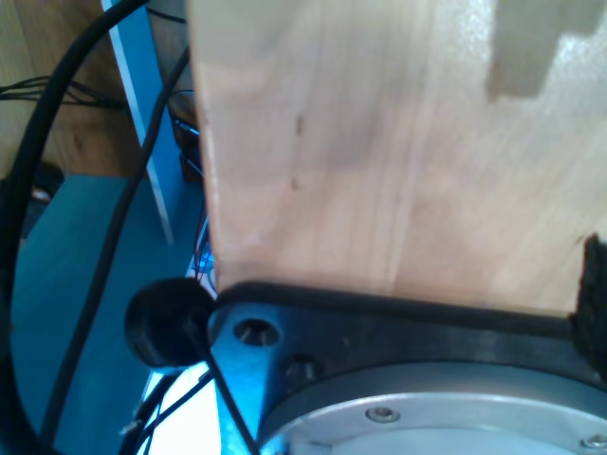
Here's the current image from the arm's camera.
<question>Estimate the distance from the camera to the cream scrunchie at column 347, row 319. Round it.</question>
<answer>I can't see the cream scrunchie here.</answer>
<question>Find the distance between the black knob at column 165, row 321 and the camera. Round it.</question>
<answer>I'd say 16 cm.</answer>
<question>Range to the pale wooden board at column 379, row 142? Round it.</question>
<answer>It's about 11 cm away.</answer>
